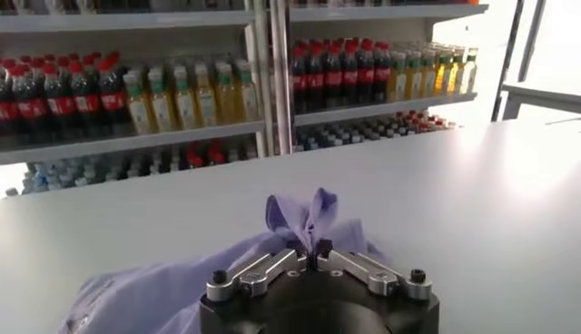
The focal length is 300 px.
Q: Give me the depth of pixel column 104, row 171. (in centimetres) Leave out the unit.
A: 110.1
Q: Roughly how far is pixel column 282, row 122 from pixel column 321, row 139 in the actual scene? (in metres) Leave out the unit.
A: 0.347
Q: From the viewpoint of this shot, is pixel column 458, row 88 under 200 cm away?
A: Yep.
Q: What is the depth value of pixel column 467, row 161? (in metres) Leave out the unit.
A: 0.530
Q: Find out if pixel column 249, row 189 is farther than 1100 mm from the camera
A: Nope.
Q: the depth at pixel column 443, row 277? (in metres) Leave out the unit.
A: 0.289
